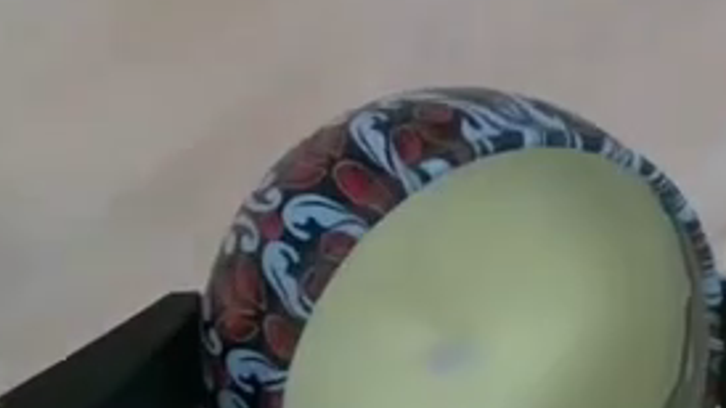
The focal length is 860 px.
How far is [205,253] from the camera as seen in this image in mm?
251

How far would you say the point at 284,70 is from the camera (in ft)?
0.789

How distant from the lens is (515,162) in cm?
10.1

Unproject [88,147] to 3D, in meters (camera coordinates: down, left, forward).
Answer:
(-0.016, 0.075, 0.236)

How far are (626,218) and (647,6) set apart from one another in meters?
0.172

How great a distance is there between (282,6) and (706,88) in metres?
0.135

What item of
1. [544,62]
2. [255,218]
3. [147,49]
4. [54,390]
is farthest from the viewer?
[544,62]

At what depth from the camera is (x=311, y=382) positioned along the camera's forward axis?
98 mm

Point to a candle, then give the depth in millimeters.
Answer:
(459, 356), 107 millimeters

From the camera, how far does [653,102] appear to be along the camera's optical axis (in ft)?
0.870

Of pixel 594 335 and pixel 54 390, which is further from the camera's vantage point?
pixel 594 335

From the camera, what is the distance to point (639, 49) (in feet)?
0.851

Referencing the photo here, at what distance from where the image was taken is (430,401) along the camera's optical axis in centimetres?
10.7

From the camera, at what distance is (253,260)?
96mm

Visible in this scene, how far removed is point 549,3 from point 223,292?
7.14 inches

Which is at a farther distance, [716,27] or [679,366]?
[716,27]

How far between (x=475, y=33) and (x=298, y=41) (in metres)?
0.052

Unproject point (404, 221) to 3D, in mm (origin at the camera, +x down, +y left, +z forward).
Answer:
(2, -5, 98)
